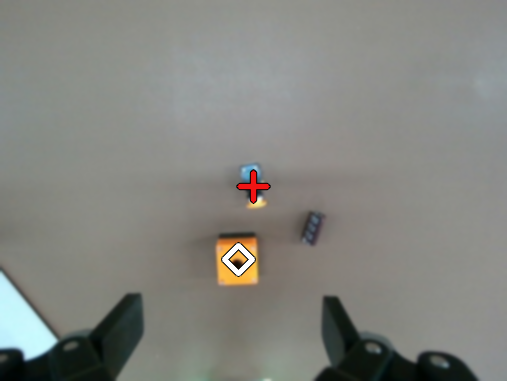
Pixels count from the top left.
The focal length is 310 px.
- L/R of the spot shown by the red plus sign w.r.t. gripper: right
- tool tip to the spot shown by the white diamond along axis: 38.6 centimetres
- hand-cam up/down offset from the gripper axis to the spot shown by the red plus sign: up 2.4 centimetres
